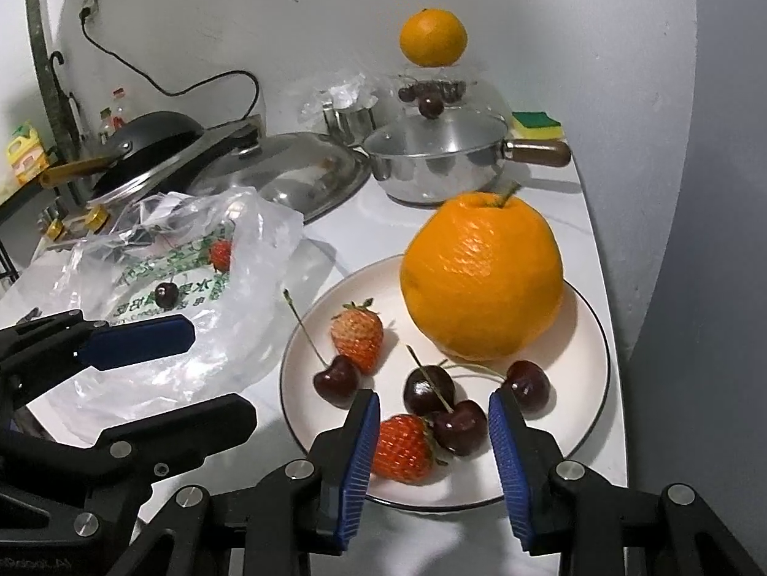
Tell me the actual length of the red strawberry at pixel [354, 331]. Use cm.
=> It comes to about 4.5 cm.
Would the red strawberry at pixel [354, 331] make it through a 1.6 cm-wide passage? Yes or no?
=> no
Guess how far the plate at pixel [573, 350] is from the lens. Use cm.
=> 21.4 cm or so.
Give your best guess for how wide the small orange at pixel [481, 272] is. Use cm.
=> Around 8.4 cm across.
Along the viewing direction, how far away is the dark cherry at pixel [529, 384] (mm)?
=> Roughly 185 mm from the viewpoint.
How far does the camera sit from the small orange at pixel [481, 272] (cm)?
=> 17.5 cm from the camera.
